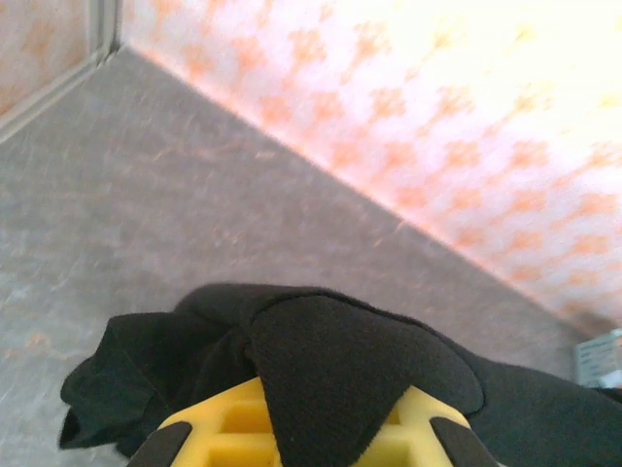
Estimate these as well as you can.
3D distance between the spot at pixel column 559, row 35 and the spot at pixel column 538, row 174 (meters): 0.207
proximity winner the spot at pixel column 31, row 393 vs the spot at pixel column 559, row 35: spot at pixel column 31, row 393
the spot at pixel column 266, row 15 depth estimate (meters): 0.523
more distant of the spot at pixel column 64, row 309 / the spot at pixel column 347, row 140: spot at pixel column 347, row 140
